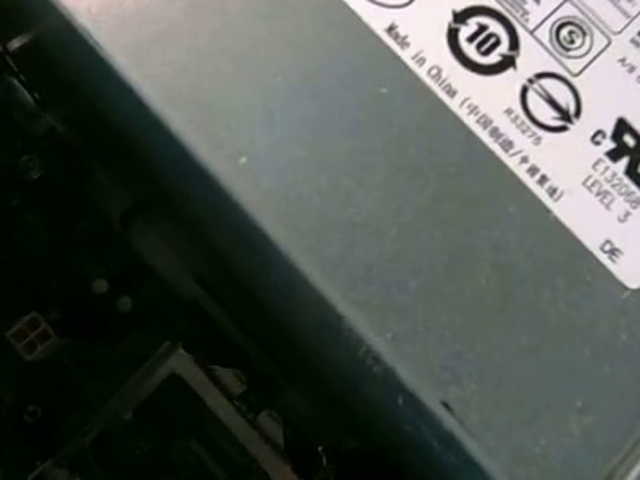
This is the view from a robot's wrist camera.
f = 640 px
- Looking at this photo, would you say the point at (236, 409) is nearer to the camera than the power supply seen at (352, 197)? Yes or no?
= No.
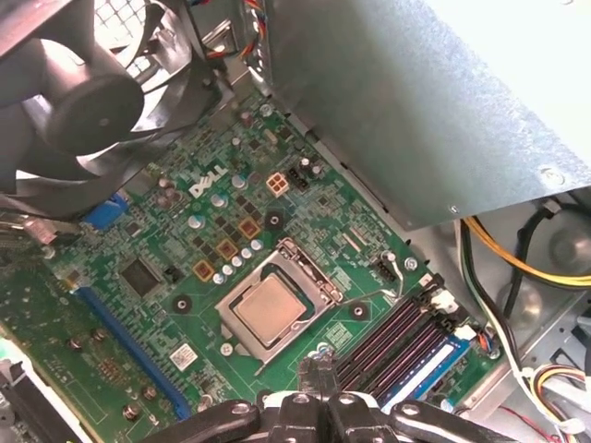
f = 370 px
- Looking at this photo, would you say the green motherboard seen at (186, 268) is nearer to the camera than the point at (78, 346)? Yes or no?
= No.
